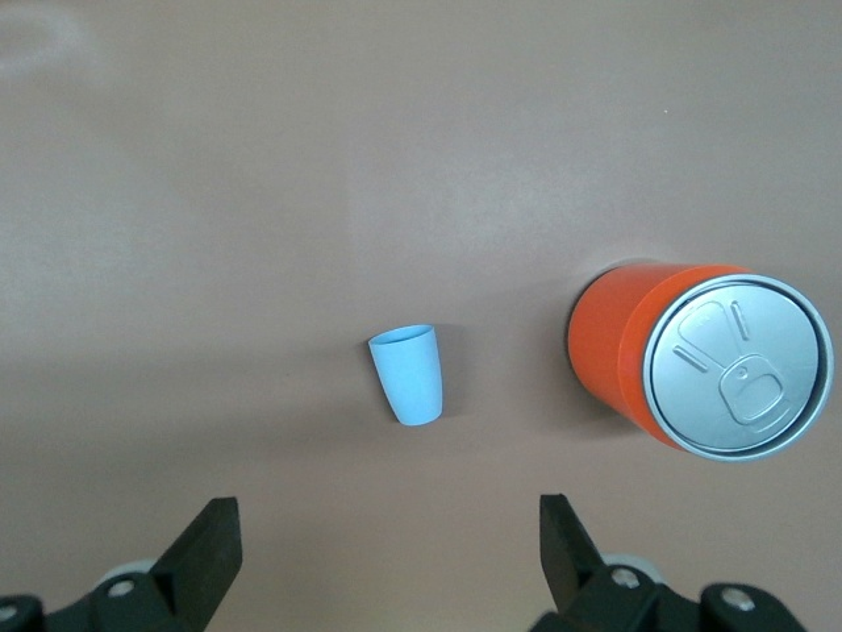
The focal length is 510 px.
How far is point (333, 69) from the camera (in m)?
0.594
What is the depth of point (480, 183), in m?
0.611
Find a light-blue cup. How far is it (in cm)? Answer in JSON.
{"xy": [404, 352], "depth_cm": 56.7}
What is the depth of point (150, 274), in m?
0.623
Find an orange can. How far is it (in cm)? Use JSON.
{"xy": [712, 356], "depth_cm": 43.7}
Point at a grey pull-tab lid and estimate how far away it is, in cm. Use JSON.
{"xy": [738, 361], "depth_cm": 43.7}
